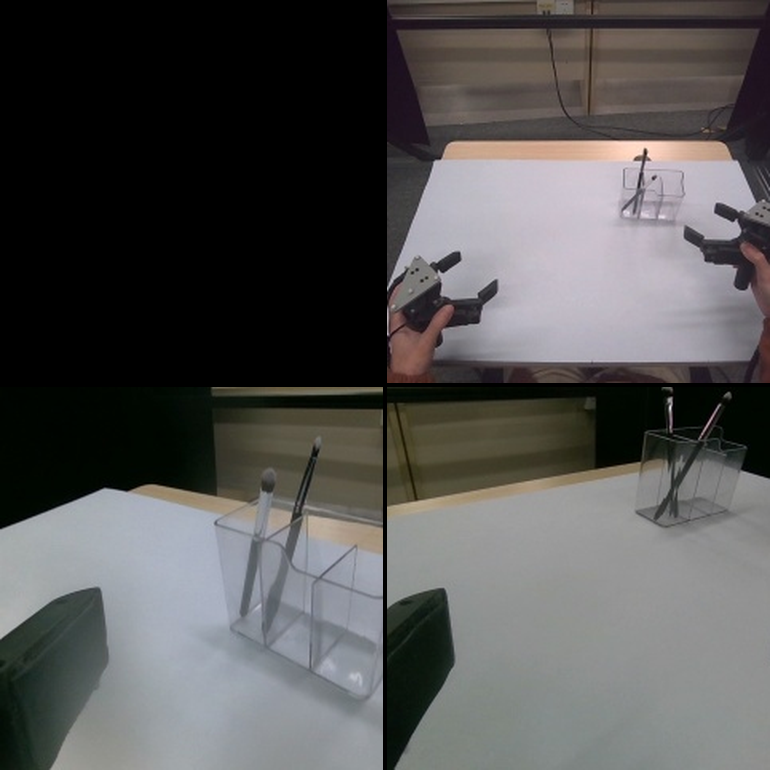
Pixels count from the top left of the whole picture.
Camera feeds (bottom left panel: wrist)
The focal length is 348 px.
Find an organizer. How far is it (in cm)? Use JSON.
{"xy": [321, 603], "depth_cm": 21.3}
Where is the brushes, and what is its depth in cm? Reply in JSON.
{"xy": [295, 520], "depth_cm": 25.4}
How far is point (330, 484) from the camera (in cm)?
153.0
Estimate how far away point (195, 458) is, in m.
1.344
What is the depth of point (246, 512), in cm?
27.2
